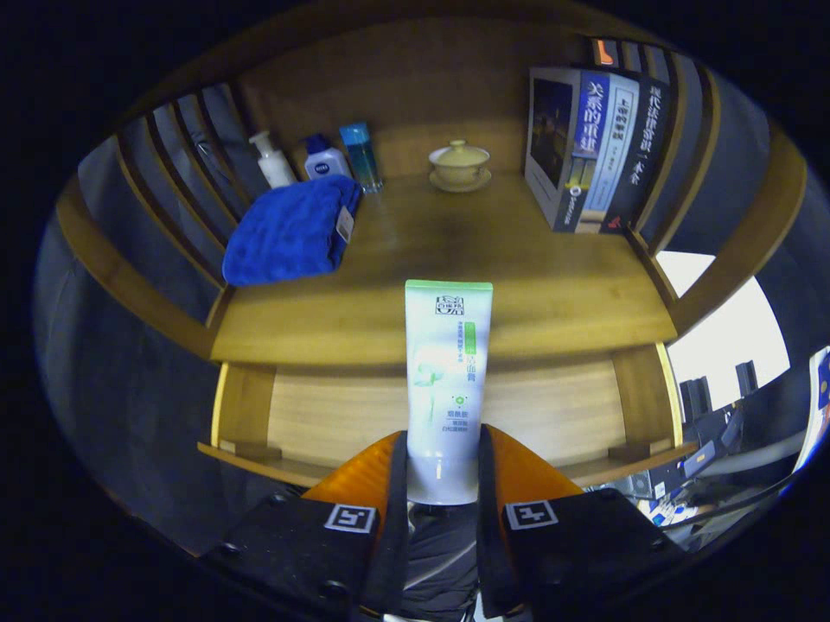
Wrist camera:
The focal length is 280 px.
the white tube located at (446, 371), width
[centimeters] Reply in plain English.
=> The span of the white tube located at (446, 371) from edge to edge is 3.3 cm.
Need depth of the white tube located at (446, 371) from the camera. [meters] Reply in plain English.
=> Seen from the camera, the white tube located at (446, 371) lies at a depth of 0.120 m.
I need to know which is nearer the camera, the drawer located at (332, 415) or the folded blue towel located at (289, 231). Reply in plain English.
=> Looking at the drawer located at (332, 415) and the folded blue towel located at (289, 231), the camera sits closer to the folded blue towel.
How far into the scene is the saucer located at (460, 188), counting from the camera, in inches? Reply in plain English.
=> From where the picture was taken, the saucer located at (460, 188) is about 15.2 in away.
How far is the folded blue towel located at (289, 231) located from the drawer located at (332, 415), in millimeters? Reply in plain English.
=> Measured in 3D, the distance from the folded blue towel located at (289, 231) to the drawer located at (332, 415) is 295 mm.
